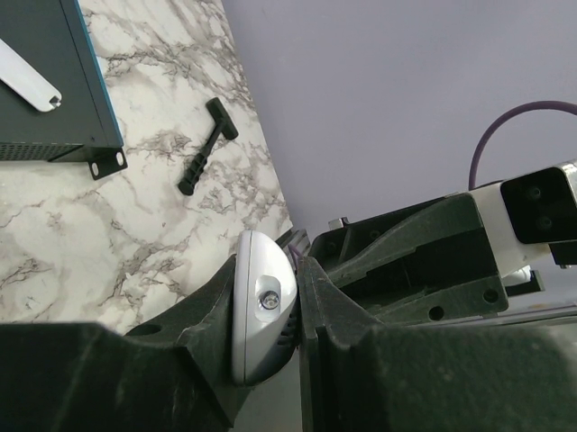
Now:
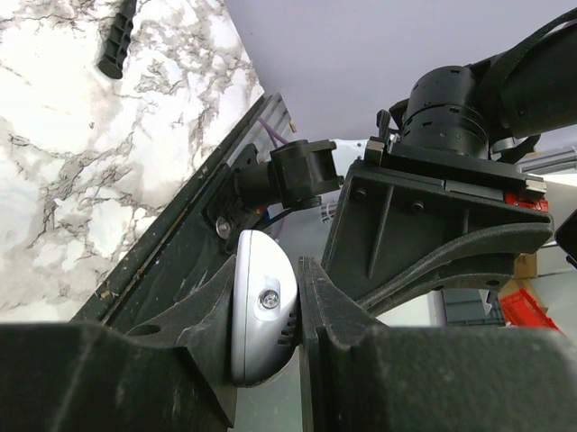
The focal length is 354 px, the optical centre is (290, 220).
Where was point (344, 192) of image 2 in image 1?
moved
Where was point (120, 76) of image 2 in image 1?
[191, 194]
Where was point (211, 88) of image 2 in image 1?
[252, 215]
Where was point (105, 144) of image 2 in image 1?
[169, 240]
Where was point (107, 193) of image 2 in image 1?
[162, 278]
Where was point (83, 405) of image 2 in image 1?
on the gripper
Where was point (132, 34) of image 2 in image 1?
[205, 168]
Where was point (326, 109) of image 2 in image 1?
hidden
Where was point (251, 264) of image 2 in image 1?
moved
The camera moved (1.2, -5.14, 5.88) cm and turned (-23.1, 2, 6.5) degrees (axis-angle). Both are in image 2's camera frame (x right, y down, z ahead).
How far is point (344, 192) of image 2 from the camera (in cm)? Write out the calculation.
Same point in image 1: it moved, so can't triangulate
Depth: about 18.2 cm
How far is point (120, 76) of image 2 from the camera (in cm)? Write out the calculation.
Same point in image 1: (191, 194)
Lens distortion: small
With the camera's turn undone = (191, 194) rotated by (23.1, -2, -6.5) degrees = (154, 51)
Parallax in x = 154 - 120 = 34 px
Pixels from centre = 154 - 290 = -136 px
Depth = (focal length * move right - pixels from centre * move ahead) / parallax = (354 * 1.2 - (-136) * 5.88) / 34 = (424.8 - (-799.68)) / 34 = 1224.48 / 34 = 36.0 cm
